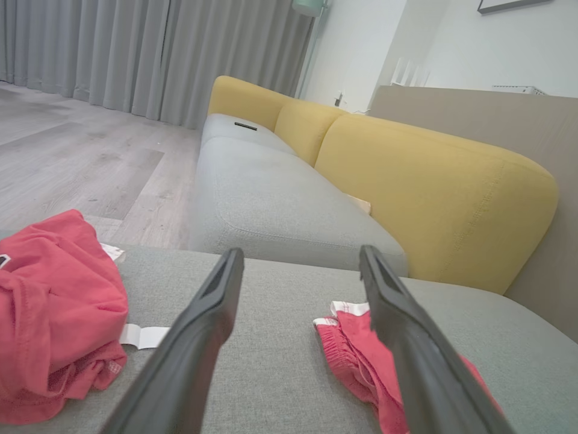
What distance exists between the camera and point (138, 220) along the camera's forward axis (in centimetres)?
120.8

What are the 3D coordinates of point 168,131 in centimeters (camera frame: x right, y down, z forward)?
(-121.3, -86.4, 303.0)

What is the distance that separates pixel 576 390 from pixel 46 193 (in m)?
1.643

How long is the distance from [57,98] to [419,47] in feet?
10.891

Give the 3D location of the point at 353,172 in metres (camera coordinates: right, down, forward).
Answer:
(0.286, -0.194, 1.296)

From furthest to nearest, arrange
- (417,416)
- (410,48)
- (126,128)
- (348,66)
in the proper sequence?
(126,128) > (348,66) > (410,48) > (417,416)

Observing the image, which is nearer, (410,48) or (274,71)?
(410,48)

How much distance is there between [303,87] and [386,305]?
3.618 metres

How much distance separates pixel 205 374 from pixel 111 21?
395.9 centimetres

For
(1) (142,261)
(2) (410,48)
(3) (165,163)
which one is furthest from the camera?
(3) (165,163)

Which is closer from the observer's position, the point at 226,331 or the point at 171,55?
the point at 226,331

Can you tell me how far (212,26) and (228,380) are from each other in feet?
12.405

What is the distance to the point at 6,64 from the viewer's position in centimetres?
289.7

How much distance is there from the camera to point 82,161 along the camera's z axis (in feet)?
5.348

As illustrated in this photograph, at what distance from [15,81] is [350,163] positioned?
142.34 inches

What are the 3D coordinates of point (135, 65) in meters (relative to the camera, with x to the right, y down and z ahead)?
(-1.632, -1.611, 3.194)

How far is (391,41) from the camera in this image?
5.872 ft

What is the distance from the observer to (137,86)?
325.9cm

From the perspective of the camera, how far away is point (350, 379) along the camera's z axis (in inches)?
10.21

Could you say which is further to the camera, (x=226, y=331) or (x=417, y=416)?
(x=226, y=331)

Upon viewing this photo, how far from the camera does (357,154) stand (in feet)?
4.274

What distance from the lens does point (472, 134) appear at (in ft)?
3.714

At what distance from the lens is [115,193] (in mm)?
1377
